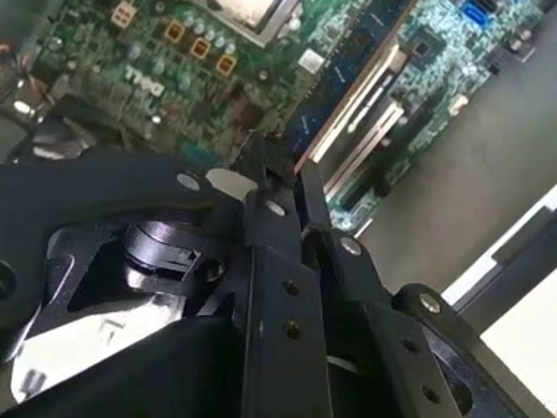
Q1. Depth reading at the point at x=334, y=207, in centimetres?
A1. The z-distance from the camera to the point at x=334, y=207 is 41.4cm.

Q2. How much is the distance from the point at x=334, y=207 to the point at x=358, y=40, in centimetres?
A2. Between the point at x=334, y=207 and the point at x=358, y=40, the distance is 26.8cm.

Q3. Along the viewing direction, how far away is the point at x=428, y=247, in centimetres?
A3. From where the picture was taken, the point at x=428, y=247 is about 34.1cm away.

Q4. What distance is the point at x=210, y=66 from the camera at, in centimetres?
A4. From where the picture was taken, the point at x=210, y=66 is about 36.2cm away.

